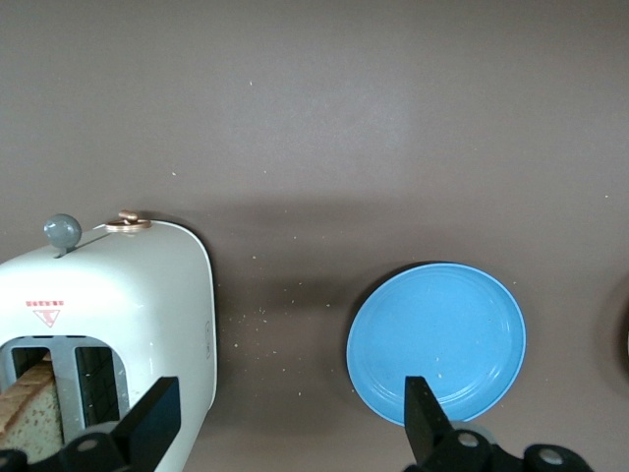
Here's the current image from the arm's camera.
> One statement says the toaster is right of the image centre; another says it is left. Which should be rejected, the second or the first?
the first
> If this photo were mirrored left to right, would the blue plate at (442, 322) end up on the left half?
yes
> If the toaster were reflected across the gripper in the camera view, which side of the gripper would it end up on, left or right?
right
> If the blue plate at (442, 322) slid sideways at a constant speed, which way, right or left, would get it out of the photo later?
left
